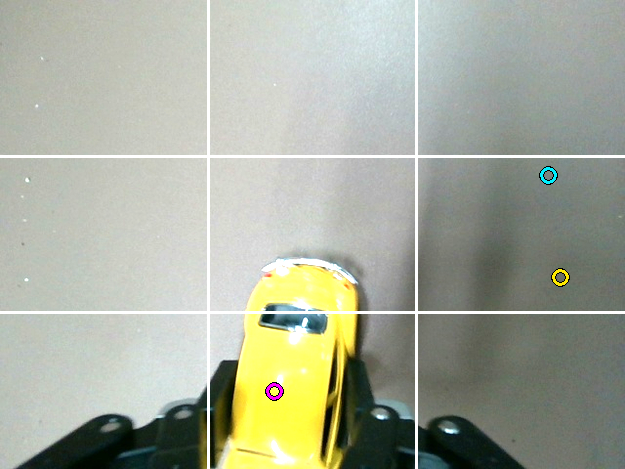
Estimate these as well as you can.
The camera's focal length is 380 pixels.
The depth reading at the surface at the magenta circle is 0.135m.
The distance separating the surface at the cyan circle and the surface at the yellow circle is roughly 0.044m.
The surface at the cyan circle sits 0.162m from the camera.
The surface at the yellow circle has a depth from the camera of 0.156m.
